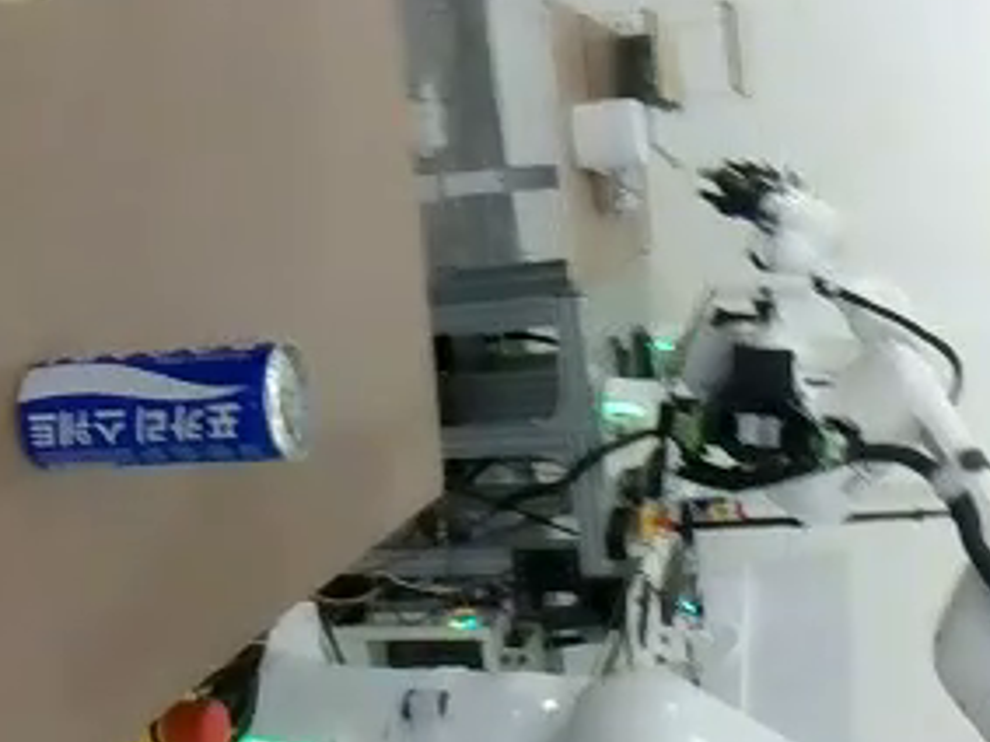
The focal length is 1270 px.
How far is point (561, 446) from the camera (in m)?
2.64
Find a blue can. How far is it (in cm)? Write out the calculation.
Location: (152, 404)
Edges: (160, 351), (164, 463)
Span in the image = √((164 - 160)² + (463 - 351)²) = 112 px
Actual span ≈ 4.9 cm
Distance = focal length · actual span / span in the image = 1270 · 4.9 / 112 = 55.6 cm
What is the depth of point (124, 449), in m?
0.56
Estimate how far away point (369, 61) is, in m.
1.01
